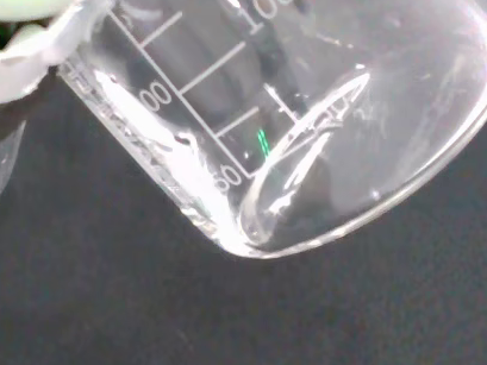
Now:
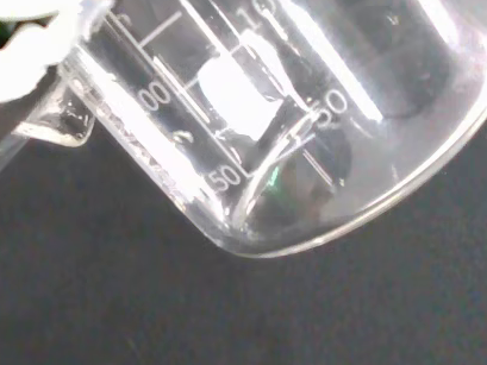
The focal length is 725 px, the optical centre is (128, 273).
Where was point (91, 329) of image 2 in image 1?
[134, 322]
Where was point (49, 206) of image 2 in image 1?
[82, 200]
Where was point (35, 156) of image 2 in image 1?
[64, 154]
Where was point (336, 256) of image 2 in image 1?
[416, 237]
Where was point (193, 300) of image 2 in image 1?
[249, 289]
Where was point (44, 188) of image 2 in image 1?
[76, 184]
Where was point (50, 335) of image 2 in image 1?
[90, 329]
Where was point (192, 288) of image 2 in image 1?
[247, 276]
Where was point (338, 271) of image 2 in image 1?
[421, 253]
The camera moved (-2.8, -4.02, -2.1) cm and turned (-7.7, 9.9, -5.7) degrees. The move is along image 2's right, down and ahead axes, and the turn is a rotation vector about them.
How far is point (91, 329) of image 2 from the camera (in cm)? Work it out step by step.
Match in image 1: (134, 322)
Lens distortion: small
Corrected for the turn = (134, 322) rotated by (7.7, -9.9, 5.7) degrees = (8, 218)
Parallax in y = 218 - 329 = -111 px
Pixels from centre = 218 - 273 = -55 px
Depth = (focal length * move down - pixels from centre * move ahead) / parallax = (725 * (-4.02) - (-55) * (-2.1)) / (-111) = (-2914.5 - 115.5) / (-111) = -3030 / (-111) = 27.3 cm
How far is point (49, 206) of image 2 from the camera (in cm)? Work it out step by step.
Match in image 1: (82, 200)
Lens distortion: small
Corrected for the turn = (82, 200) rotated by (7.7, -9.9, 5.7) degrees = (-36, 85)
Parallax in y = 85 - 206 = -121 px
Pixels from centre = 85 - 273 = -188 px
Depth = (focal length * move down - pixels from centre * move ahead) / parallax = (725 * (-4.02) - (-188) * (-2.1)) / (-121) = (-2914.5 - 394.8) / (-121) = -3309.3 / (-121) = 27.3 cm
